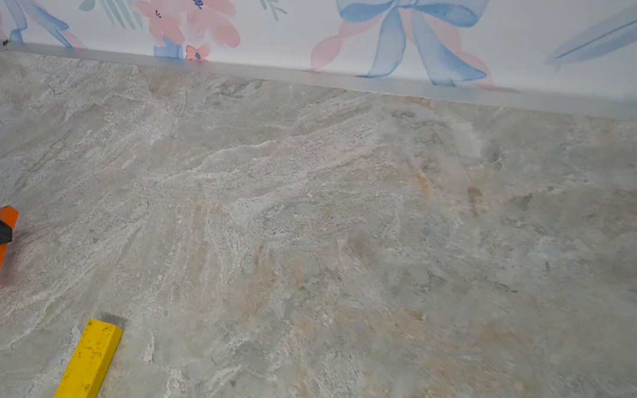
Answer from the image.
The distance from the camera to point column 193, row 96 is 19.3 in.
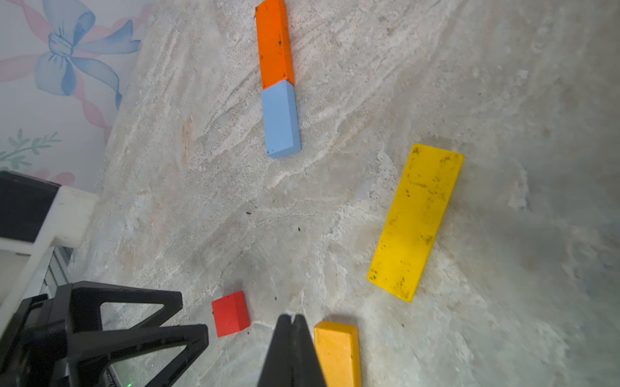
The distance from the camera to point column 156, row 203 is 12.6 in.
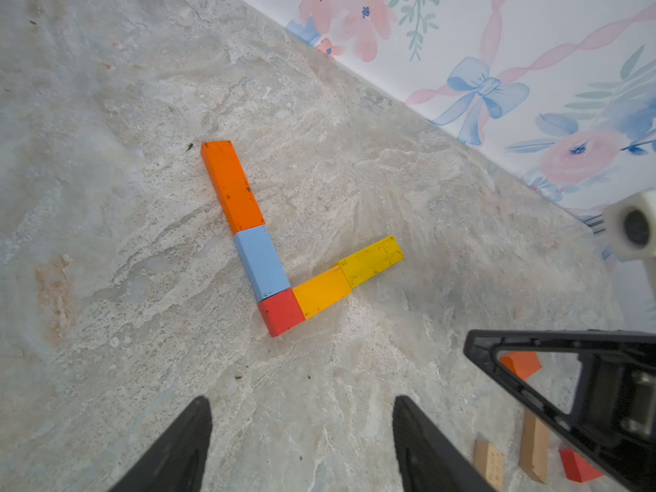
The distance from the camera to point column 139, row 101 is 9.7 in.
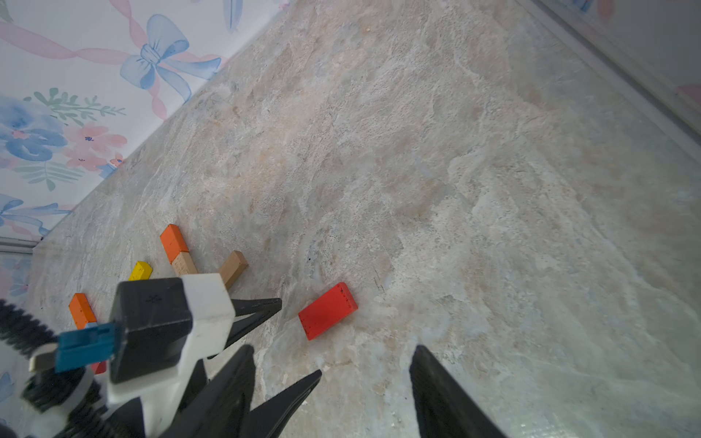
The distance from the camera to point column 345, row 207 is 11.6 in.
